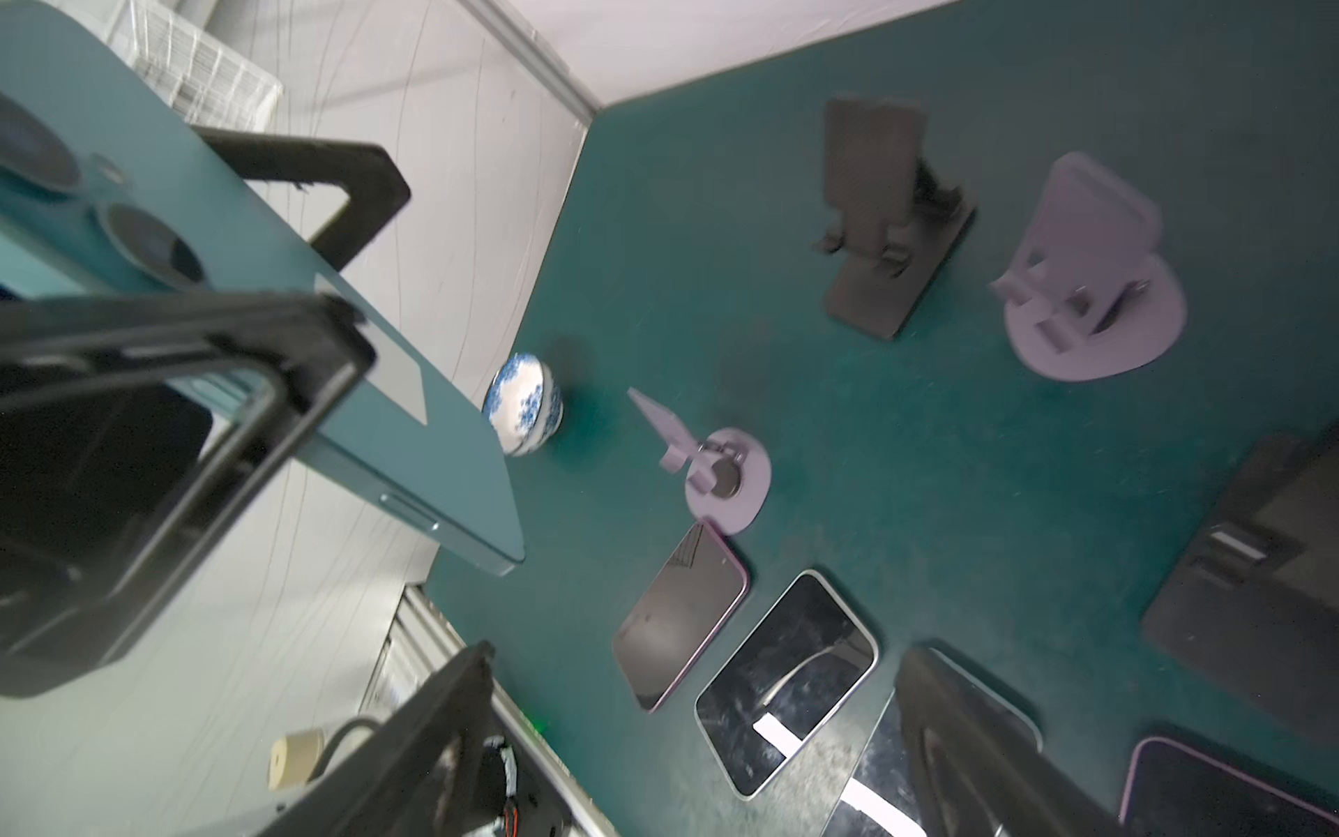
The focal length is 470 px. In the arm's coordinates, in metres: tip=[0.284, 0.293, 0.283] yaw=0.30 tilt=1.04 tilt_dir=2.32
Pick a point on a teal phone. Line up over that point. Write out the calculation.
Teal phone: pixel (240, 253)
Going straight down, the gripper lands at: (942, 638)
Gap right in the picture ≈ -0.061 m
Gap up in the picture ≈ 0.077 m
Picture right, in the arm's axes = (cos(yaw), sin(yaw)) = (cos(0.30), sin(0.30)) = (0.955, 0.296)
Picture up, in the arm's axes = (-sin(yaw), cos(yaw)) = (-0.296, 0.955)
Move = gap right * picture right + gap up * picture up = -0.061 * (0.955, 0.296) + 0.077 * (-0.296, 0.955) = (-0.081, 0.055) m
New position = tip + move = (0.284, 0.293) + (-0.081, 0.055) = (0.203, 0.348) m
Distance to move = sqrt((-0.081)^2 + 0.055^2) = 0.098 m
Lined up to begin with (within 0.02 m)? 0.098 >= 0.02, so no
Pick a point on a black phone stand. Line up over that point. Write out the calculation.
Black phone stand: pixel (885, 217)
Going straight down, the gripper lands at: (942, 638)
Gap right in the picture ≈ 0.030 m, after correcting for the viewing angle (in raw pixels, the point is left of the landing spot)
Gap up in the picture ≈ 0.236 m
Picture right, in the arm's axes = (cos(yaw), sin(yaw)) = (cos(0.30), sin(0.30)) = (0.955, 0.296)
Picture up, in the arm's axes = (-sin(yaw), cos(yaw)) = (-0.296, 0.955)
Move = gap right * picture right + gap up * picture up = 0.030 * (0.955, 0.296) + 0.236 * (-0.296, 0.955) = (-0.041, 0.234) m
New position = tip + move = (0.284, 0.293) + (-0.041, 0.234) = (0.243, 0.527) m
Distance to move = sqrt((-0.041)^2 + 0.234^2) = 0.238 m
Lined up to begin with (within 0.02 m)? 0.238 >= 0.02, so no
